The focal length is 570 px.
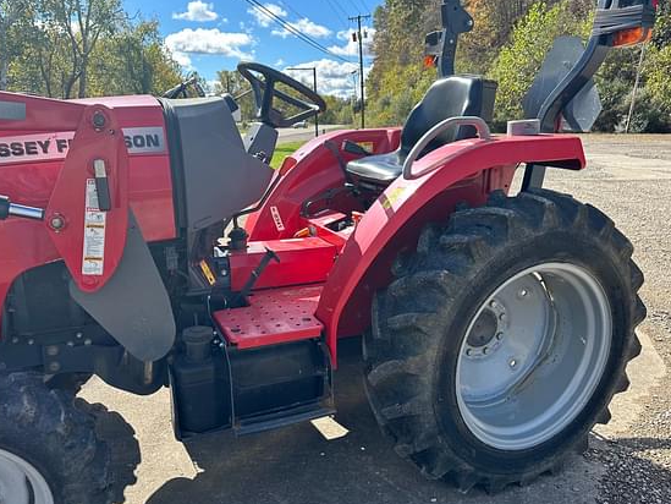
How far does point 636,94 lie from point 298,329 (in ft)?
77.0

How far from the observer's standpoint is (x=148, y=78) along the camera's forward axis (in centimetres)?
2600

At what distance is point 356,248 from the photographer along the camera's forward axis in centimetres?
217

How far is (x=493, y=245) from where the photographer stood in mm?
2104

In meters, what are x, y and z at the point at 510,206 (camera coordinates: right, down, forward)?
(0.68, -0.18, 2.23)

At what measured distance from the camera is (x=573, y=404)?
249 cm

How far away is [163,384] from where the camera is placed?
2338 millimetres

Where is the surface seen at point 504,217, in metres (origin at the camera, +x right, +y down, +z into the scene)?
(0.63, -0.13, 2.14)

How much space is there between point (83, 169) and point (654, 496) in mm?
2456

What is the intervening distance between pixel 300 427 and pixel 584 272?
150 centimetres

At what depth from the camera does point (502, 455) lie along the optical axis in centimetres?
228

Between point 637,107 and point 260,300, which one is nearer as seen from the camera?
point 260,300

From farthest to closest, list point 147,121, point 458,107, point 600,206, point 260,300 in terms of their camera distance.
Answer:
point 600,206 → point 458,107 → point 260,300 → point 147,121

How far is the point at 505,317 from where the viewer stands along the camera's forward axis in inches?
100

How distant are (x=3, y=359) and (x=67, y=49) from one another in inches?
835

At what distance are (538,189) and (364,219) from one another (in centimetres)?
81

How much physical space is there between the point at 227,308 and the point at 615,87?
24.7m

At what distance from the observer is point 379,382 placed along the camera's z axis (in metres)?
2.11

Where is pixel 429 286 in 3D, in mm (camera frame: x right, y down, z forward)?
(340, 126, 2074)

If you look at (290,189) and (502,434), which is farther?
(290,189)

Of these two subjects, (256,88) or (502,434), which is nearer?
(502,434)

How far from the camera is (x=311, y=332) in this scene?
2.22m

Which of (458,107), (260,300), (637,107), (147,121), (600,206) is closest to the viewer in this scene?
(147,121)
